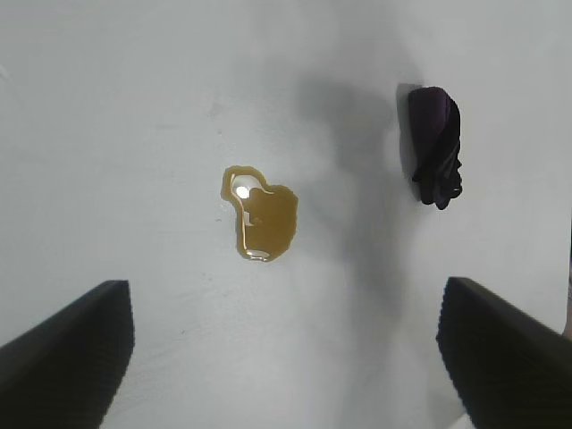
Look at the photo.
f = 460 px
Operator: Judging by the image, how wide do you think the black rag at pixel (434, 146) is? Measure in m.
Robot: approximately 0.038 m
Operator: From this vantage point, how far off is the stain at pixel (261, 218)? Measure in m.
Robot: approximately 0.333 m
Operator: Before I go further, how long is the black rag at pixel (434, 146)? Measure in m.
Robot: approximately 0.106 m
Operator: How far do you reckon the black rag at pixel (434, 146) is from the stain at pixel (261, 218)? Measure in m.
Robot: approximately 0.172 m
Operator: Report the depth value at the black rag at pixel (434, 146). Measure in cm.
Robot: approximately 40.1 cm
